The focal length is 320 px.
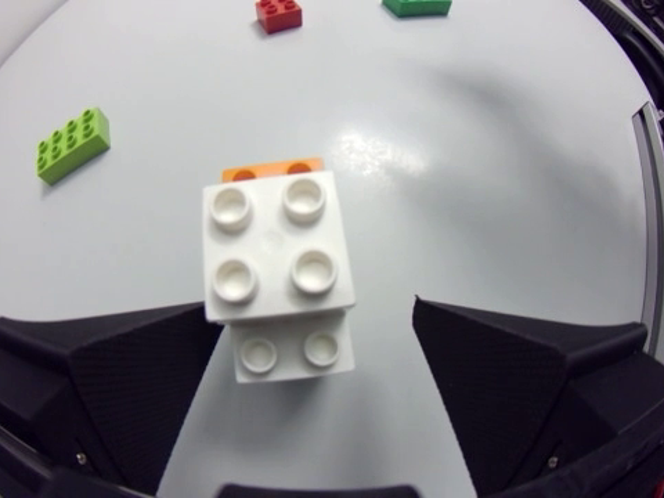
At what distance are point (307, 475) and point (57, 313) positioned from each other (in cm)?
17.9

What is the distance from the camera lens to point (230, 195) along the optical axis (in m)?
0.085

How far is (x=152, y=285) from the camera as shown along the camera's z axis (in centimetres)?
15.3

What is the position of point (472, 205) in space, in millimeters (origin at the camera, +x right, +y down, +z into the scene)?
(85, -25, 176)

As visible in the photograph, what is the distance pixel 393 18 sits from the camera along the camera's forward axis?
226mm

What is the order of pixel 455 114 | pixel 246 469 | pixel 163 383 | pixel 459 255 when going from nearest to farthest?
pixel 163 383 < pixel 246 469 < pixel 459 255 < pixel 455 114

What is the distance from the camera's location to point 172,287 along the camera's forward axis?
153 mm

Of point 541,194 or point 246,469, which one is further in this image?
point 541,194

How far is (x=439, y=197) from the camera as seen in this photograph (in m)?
0.176

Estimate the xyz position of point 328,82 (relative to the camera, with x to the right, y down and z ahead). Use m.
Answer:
(-0.001, -0.115, 0.197)

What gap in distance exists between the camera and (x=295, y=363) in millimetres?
92

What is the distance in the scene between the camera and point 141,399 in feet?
0.201

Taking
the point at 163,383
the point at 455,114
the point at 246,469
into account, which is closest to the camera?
the point at 163,383

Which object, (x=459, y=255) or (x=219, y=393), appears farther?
(x=459, y=255)

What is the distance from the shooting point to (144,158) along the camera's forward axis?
0.570 ft

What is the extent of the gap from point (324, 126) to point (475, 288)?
13.2 centimetres

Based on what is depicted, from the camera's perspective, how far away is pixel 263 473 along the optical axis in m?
0.130

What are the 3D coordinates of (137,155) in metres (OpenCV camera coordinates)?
(-0.130, -0.060, 0.174)

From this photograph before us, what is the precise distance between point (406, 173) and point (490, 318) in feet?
0.396

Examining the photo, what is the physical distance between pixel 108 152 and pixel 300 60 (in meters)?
0.157

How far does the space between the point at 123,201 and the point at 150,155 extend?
35 mm

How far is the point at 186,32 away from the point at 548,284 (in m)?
0.349

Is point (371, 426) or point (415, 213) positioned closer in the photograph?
point (371, 426)
